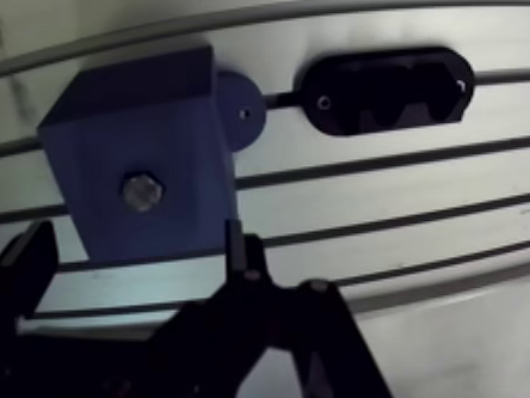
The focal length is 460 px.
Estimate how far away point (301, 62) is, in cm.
23.7
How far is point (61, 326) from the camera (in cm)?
35.4
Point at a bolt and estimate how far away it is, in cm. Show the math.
Location: (142, 190)
Edges: (128, 177), (155, 204)
Size in pixels = sqrt((155 - 128)**2 + (204 - 177)**2) = 38 px
Real size ~ 1.7 cm
Distance from the camera = focal length * real size / size in pixels = 460 * 1.7 / 38 = 20.6 cm
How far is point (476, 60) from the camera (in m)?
0.23
